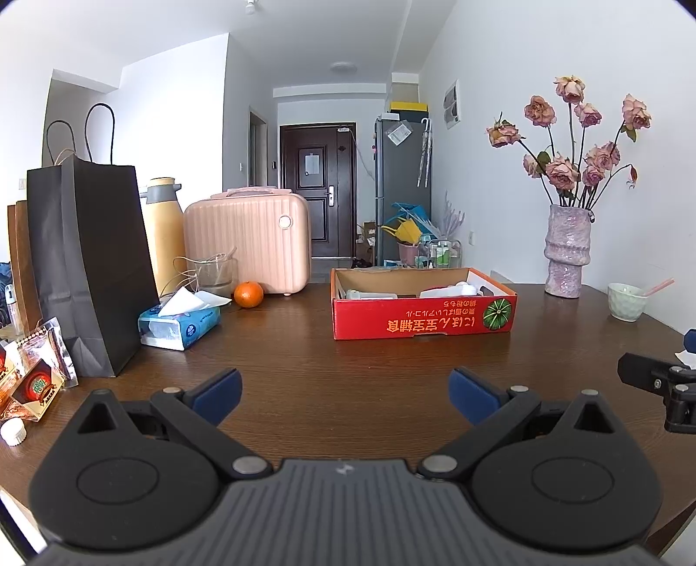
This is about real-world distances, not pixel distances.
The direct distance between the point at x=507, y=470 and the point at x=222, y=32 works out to 3.56 m.
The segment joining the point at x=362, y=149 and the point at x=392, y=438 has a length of 4.90 m.
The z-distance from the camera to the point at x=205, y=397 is 0.10 m.
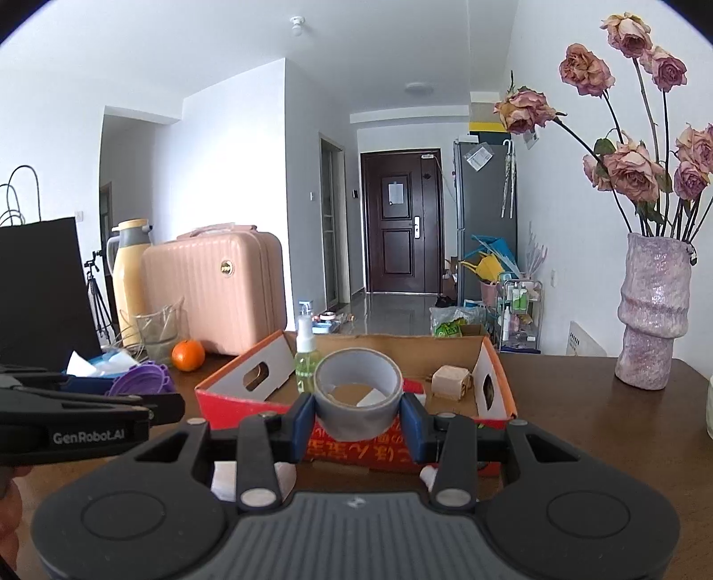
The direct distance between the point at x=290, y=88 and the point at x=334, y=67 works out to 0.55 m.
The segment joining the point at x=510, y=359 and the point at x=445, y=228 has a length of 4.26 m.
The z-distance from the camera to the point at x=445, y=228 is 4.46 m.
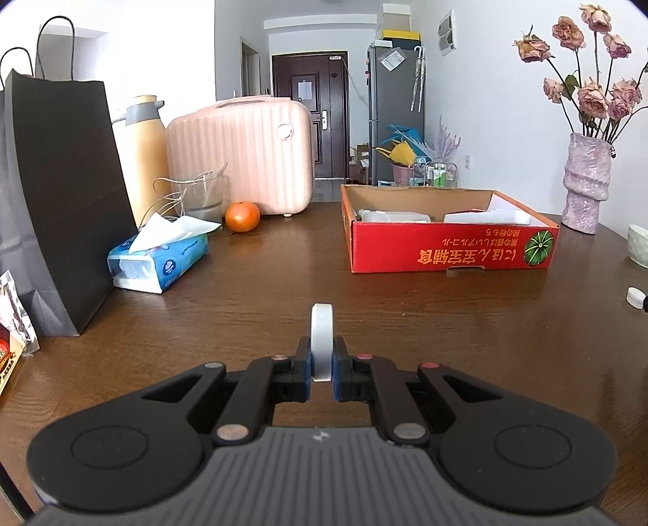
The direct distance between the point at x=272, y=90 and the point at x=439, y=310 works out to 4.88 m.
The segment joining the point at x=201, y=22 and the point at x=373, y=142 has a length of 2.14 m.
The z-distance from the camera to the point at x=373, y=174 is 3.08 m.
